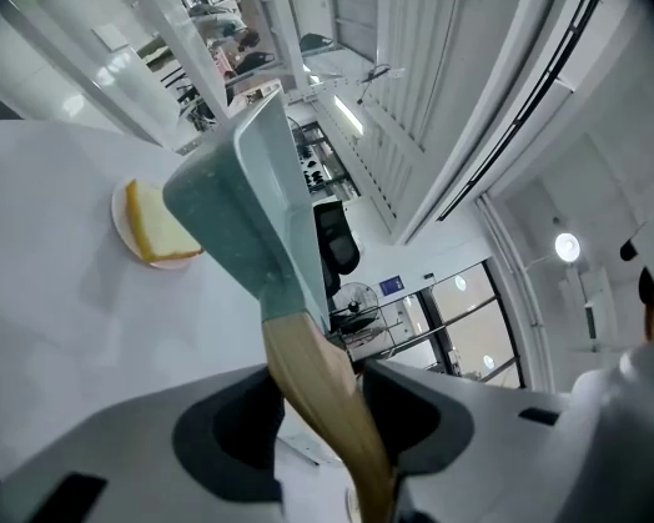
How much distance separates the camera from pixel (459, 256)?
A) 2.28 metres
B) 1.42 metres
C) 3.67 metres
C
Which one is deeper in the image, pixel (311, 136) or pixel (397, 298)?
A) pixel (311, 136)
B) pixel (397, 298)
A
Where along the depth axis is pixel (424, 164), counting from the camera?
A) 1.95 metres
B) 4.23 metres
A
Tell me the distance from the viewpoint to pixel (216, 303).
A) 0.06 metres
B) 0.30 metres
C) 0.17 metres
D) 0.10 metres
B
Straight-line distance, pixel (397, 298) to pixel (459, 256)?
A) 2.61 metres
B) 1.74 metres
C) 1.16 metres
B
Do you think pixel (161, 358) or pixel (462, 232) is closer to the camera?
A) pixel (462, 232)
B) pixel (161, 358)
B
